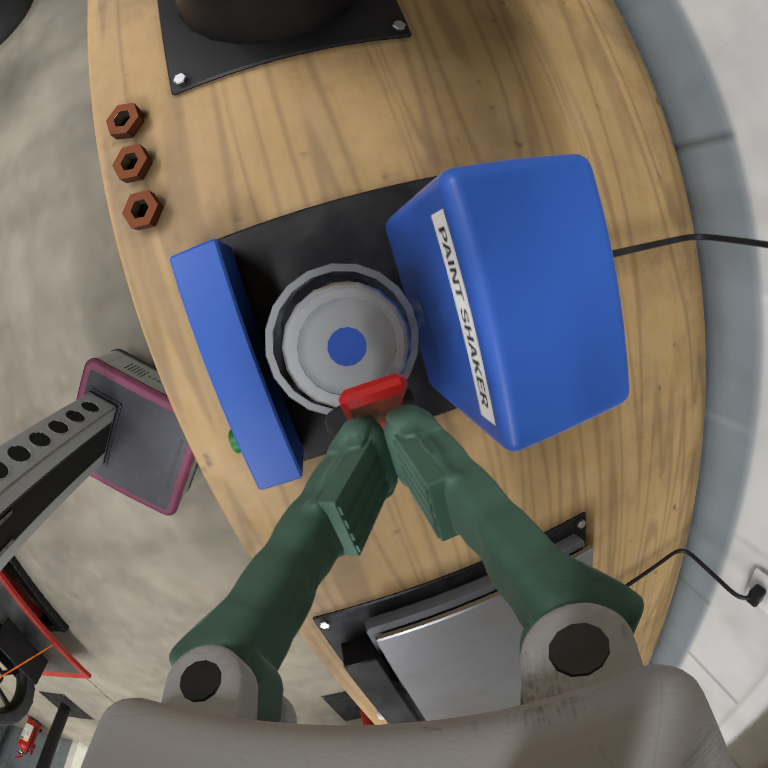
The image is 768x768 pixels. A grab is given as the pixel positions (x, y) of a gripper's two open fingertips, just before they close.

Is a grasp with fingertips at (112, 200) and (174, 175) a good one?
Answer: No

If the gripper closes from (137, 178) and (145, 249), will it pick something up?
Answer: No

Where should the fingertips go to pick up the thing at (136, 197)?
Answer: [[132, 241], [159, 182]]

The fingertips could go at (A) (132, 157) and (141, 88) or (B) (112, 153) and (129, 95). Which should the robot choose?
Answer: B

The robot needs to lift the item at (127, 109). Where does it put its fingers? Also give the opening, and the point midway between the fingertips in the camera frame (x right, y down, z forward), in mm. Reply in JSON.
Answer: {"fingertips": [[107, 146], [148, 101]], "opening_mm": 58, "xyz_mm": [-242, -246, 250]}

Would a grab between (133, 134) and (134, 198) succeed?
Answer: No

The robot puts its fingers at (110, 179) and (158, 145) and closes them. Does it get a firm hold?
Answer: Yes

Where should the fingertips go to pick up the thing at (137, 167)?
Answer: [[117, 191], [153, 139]]

